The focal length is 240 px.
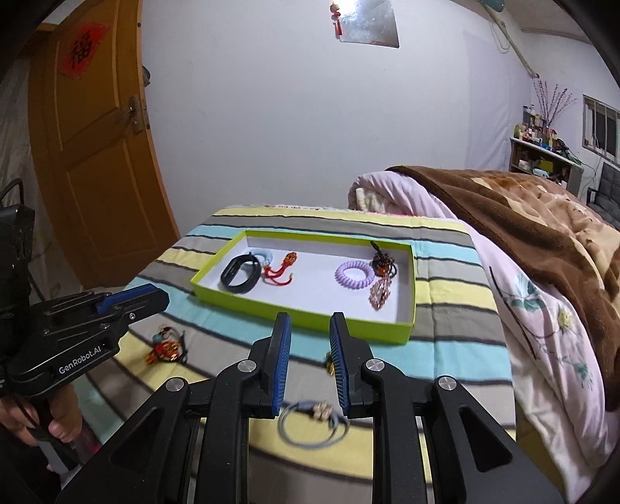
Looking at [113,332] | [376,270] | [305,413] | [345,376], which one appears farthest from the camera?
[376,270]

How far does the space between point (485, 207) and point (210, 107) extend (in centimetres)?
133.6

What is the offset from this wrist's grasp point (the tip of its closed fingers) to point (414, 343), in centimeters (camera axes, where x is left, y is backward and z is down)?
(-11.2, -9.6, 5.1)

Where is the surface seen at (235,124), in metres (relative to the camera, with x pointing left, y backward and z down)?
(0.403, -1.115, -0.749)

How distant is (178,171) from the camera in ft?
3.93

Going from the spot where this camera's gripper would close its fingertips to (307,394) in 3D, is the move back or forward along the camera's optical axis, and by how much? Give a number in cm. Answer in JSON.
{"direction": "forward", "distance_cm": 6.6}

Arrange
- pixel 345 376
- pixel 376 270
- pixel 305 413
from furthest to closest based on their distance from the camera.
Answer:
pixel 376 270 > pixel 305 413 > pixel 345 376

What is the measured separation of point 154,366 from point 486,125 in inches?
90.00

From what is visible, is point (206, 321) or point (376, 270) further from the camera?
point (376, 270)

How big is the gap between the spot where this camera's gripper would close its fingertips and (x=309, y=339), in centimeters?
12.7

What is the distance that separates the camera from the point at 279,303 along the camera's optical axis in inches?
11.60

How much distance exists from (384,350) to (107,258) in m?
1.57

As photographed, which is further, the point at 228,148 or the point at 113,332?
the point at 228,148

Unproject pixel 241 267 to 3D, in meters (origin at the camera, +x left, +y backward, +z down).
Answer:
(0.102, -0.357, 0.010)

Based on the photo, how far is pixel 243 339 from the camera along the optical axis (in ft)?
0.83

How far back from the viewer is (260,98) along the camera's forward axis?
1.05 metres

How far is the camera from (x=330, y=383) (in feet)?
0.67

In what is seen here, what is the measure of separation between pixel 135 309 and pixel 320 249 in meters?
0.28

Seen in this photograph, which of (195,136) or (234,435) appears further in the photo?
(195,136)

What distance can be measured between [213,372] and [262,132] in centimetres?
127.1

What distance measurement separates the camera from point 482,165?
4.853 ft

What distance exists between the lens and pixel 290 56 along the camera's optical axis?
0.94 m

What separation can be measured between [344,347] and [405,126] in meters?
1.58

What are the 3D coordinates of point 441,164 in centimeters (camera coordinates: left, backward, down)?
(-97.3, -143.9, -69.8)

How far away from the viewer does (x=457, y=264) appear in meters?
0.31

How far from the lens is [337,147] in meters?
1.29

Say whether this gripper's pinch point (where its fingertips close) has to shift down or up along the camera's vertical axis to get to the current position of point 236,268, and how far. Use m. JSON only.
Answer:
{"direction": "up", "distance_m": 0.026}
